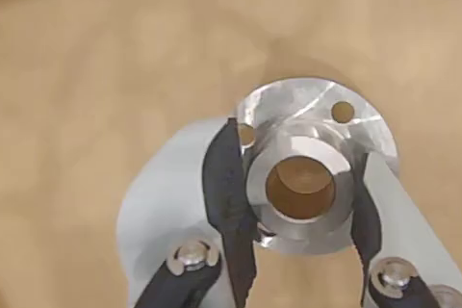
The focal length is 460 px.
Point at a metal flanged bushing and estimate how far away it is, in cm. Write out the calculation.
Location: (307, 130)
Endpoints: (308, 78), (332, 251)
Size in the image = sqrt((332 - 308)^2 + (251 - 78)^2) = 175 px
Real size ≈ 5.4 cm
Depth = focal length * real size / size in the image = 460 * 5.4 / 175 = 14.2 cm
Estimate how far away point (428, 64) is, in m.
0.154
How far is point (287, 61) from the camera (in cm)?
15.8
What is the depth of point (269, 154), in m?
0.134
